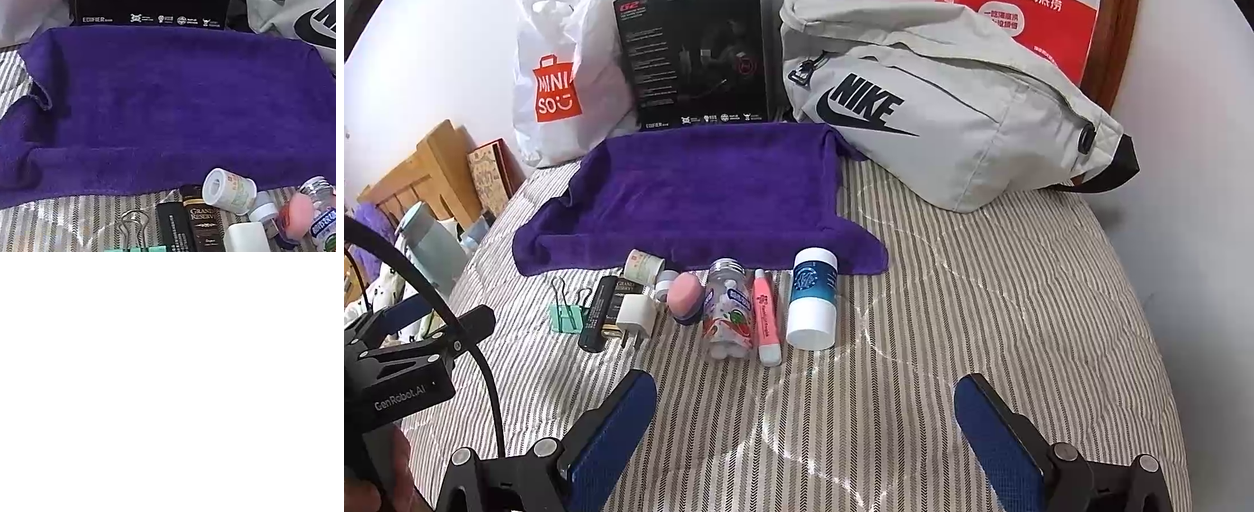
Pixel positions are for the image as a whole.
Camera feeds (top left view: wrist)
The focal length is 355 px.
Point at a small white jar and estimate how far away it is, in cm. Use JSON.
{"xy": [230, 189], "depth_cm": 24.5}
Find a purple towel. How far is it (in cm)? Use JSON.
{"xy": [173, 102], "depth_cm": 34.9}
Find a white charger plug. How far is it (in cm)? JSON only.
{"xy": [247, 247], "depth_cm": 22.5}
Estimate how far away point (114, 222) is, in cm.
26.4
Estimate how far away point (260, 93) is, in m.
0.37
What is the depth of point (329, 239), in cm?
22.8
